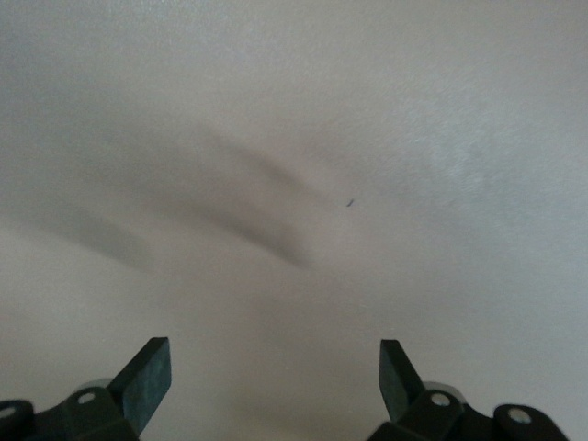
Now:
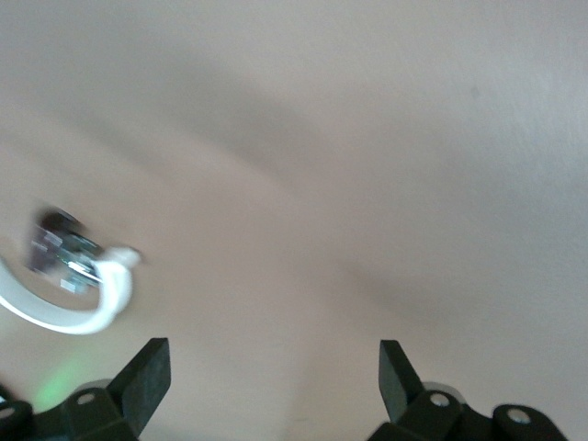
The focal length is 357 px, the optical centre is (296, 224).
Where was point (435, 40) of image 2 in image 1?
[295, 151]
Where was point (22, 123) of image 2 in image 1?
out of view
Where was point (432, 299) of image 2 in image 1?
[334, 420]
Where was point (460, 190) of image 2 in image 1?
[348, 309]
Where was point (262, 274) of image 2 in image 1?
hidden
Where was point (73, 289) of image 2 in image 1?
out of view
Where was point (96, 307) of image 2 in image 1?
out of view
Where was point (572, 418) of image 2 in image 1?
out of view
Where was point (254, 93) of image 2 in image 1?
[75, 211]
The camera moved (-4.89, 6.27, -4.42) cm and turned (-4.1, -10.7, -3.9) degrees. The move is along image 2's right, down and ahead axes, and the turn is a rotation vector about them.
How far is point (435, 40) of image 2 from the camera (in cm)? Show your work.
In image 1: (295, 151)
Lens distortion: small
Corrected for the turn = (295, 151) rotated by (4.1, 10.7, 3.9) degrees = (369, 125)
Disparity in y = 125 - 40 = 85 px
Pixels from centre = 125 - 224 = -99 px
Depth = (focal length · move down - pixels from centre · move ahead) / disparity = (357 · 6.27 - (-99) · (-4.42)) / 85 = (2238.39 - 437.58) / 85 = 1800.81 / 85 = 21.2 cm
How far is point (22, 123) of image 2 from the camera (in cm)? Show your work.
In image 1: out of view, so can't triangulate
Estimated depth ≈ 28.8 cm
